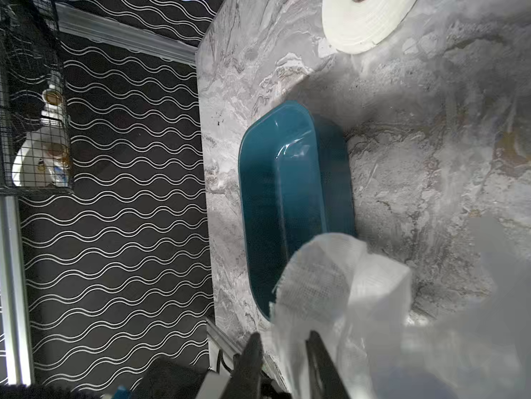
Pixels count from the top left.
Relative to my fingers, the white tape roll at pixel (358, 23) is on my right.
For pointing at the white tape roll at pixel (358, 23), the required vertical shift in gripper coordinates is up.
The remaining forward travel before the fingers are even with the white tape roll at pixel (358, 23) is 23.8cm.
